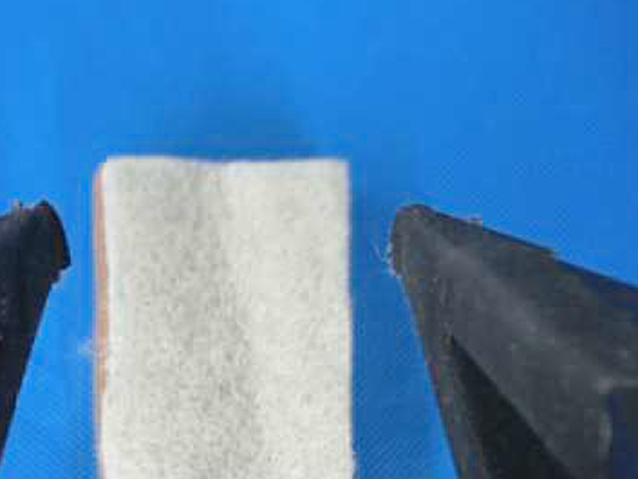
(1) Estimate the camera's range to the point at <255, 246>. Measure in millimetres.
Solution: Around 269 mm
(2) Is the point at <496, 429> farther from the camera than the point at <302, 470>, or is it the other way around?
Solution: The point at <302, 470>
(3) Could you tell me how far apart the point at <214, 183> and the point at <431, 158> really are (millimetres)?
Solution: Around 59 mm
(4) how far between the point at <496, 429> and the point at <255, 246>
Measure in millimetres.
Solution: Around 145 mm
